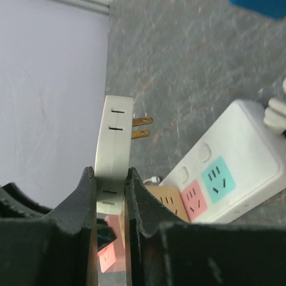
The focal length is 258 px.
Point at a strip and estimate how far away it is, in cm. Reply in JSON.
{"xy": [246, 149], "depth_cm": 21.1}
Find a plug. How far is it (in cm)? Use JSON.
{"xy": [115, 137], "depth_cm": 13.1}
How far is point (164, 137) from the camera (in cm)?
38.8
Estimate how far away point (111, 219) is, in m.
0.33
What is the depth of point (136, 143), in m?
0.48
